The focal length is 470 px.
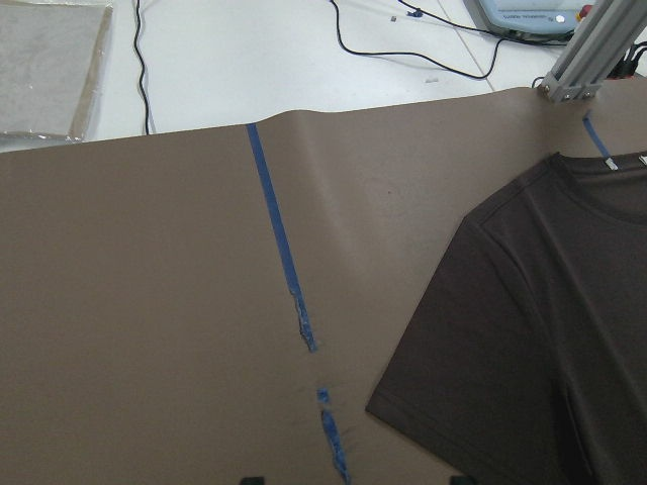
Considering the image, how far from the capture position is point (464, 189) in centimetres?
49.5

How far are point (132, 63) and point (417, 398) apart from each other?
591 mm

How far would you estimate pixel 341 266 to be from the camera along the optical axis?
0.432 metres

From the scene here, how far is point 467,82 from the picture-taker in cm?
73.9

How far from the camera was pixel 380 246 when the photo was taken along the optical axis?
1.471ft

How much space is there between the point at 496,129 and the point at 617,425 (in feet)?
1.070

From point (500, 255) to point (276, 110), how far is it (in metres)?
0.369

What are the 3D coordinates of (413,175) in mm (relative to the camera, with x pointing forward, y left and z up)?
(496, -95, 74)

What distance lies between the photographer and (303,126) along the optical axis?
0.507 meters

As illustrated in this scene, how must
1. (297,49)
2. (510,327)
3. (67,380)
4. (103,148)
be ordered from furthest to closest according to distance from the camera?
1. (297,49)
2. (103,148)
3. (510,327)
4. (67,380)

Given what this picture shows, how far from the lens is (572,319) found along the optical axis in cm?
43.4

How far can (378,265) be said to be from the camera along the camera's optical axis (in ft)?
1.436

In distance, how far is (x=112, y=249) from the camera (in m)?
0.413

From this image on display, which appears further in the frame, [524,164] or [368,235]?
[524,164]

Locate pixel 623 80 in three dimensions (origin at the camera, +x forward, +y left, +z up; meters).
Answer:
(0.618, -0.395, 0.218)

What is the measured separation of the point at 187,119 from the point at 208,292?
0.318 m

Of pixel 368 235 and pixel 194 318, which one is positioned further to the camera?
pixel 368 235

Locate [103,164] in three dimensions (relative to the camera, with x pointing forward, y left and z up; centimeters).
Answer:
(45.5, 21.3, 7.9)

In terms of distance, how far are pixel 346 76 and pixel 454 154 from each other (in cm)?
27.2

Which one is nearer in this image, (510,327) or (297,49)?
(510,327)

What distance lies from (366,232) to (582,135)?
309 millimetres

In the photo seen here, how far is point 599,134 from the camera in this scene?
0.561 m

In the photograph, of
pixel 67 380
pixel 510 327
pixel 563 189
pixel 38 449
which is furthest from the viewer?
pixel 563 189
